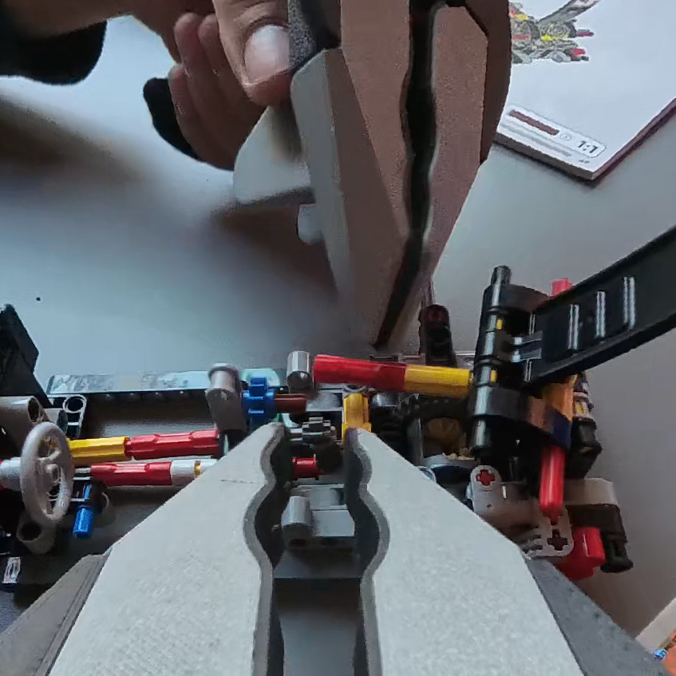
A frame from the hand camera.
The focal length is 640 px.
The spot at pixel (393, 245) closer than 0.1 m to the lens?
No
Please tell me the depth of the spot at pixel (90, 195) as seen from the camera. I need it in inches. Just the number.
11.3
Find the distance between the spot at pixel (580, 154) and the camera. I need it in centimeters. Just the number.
29.1
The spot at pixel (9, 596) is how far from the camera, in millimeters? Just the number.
165
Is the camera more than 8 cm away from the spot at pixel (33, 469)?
Yes
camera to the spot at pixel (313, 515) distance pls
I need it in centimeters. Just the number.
15.8
